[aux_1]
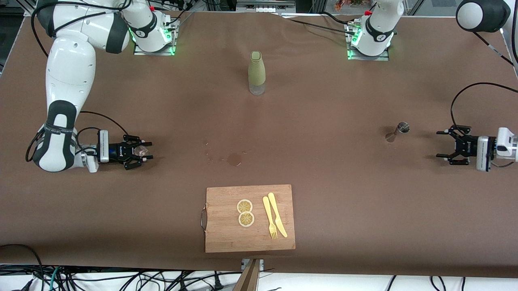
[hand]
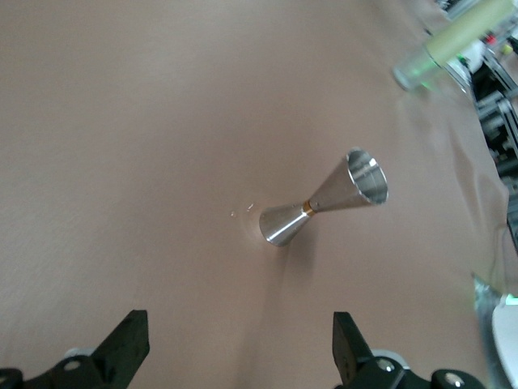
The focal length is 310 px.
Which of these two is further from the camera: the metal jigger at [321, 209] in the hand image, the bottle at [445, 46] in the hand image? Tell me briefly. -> I think the bottle.
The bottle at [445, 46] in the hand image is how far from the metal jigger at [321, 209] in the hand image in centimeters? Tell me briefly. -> approx 59.7 centimeters
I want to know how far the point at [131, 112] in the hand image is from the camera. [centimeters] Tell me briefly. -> 27.4 centimeters.
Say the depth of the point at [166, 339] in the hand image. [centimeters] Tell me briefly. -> Close to 21.6 centimeters.
